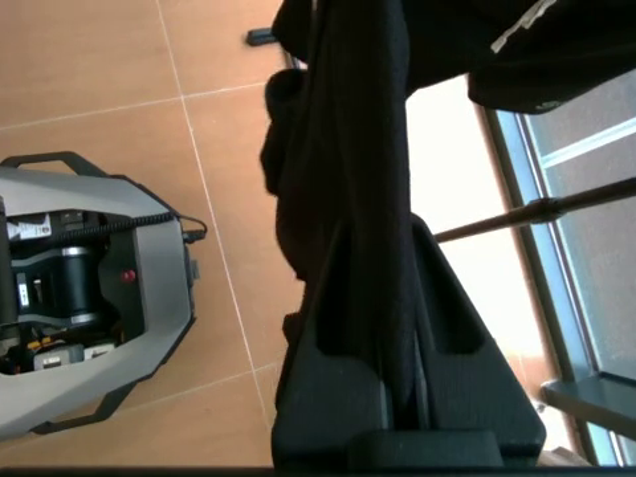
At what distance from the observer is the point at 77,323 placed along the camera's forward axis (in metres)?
0.96

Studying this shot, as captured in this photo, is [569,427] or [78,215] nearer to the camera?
[78,215]

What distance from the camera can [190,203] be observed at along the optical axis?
118.9 cm

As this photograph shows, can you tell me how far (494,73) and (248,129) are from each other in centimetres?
78.5

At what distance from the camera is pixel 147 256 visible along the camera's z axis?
959 mm

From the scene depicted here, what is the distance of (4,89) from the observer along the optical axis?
1.14 m

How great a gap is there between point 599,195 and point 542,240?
0.99m

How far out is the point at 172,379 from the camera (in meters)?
1.19

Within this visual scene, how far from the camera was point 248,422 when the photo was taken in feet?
3.93

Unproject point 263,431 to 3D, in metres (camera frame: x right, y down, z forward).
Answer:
(-0.151, 0.533, 1.187)

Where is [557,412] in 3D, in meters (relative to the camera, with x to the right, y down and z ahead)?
(0.782, 0.570, 1.333)

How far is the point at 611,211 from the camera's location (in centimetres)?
123.7

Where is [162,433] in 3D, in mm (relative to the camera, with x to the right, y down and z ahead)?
(-417, 526, 1169)

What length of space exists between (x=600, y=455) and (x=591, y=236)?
2.204 ft

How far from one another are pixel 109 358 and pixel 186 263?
0.25 m

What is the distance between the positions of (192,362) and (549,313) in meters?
1.11

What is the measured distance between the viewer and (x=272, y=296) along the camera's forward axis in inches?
48.15

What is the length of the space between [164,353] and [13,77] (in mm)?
828

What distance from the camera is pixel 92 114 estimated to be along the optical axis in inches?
45.94

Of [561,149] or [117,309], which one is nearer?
[117,309]
